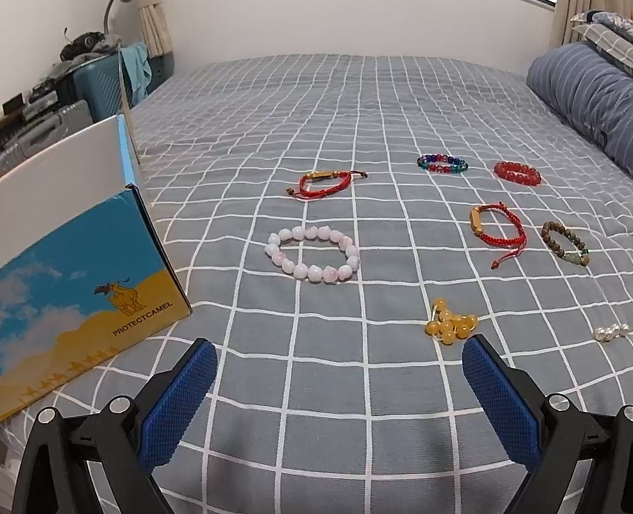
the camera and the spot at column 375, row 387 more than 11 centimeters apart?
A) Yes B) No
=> A
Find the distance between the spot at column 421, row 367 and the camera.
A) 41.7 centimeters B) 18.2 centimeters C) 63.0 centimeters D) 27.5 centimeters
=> B
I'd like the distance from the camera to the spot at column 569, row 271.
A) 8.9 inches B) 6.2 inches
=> A
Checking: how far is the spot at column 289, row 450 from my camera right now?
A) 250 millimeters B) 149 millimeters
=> B
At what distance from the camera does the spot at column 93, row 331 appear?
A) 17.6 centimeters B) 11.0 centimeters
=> A
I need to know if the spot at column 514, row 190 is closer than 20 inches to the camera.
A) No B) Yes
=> B
